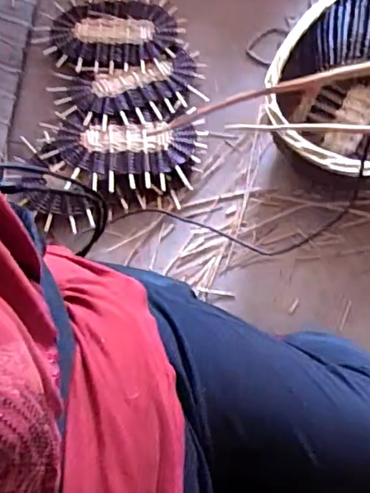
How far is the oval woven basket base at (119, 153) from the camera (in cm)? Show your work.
Endpoints: (38, 155), (199, 162)
Actual size ≈ 30.3 cm
Size in pixels = √((199 − 38)² + (162 − 155)²) = 161 px
Focal length ≈ 550 px
Distance from the camera = focal length × actual size / size in pixels = 550 × 30.3 / 161 = 103.5 cm
